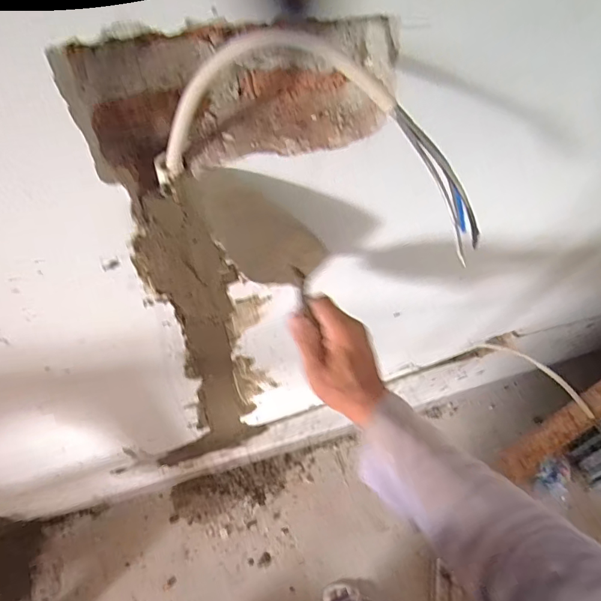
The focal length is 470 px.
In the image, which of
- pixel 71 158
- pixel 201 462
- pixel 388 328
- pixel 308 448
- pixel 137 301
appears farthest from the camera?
pixel 308 448

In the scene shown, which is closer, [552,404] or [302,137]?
[302,137]

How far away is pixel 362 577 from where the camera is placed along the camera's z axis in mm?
1168

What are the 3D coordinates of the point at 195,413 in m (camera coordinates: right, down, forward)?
(-0.191, 0.206, 0.845)

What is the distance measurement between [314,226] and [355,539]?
106.0 centimetres

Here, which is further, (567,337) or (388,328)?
(567,337)

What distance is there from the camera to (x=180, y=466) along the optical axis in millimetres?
1103

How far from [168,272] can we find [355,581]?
1052 mm

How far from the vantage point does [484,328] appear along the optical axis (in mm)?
889

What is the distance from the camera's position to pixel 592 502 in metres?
1.31

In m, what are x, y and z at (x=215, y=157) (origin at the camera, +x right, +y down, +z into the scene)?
(-0.065, -0.110, 0.357)

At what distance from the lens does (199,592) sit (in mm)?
1130

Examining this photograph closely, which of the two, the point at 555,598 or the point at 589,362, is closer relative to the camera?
the point at 555,598

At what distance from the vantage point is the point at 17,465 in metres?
0.80

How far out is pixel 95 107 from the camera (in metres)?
0.34

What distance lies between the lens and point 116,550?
3.876 ft

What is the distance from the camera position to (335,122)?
37.5 cm

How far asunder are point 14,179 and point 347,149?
9.63 inches

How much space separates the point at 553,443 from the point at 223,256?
904mm

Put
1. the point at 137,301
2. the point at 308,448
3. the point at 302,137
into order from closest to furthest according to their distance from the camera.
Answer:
the point at 302,137, the point at 137,301, the point at 308,448

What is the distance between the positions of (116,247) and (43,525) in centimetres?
110.6

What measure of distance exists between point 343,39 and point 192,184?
15.7 cm

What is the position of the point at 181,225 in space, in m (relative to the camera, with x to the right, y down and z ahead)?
(-0.103, -0.065, 0.402)
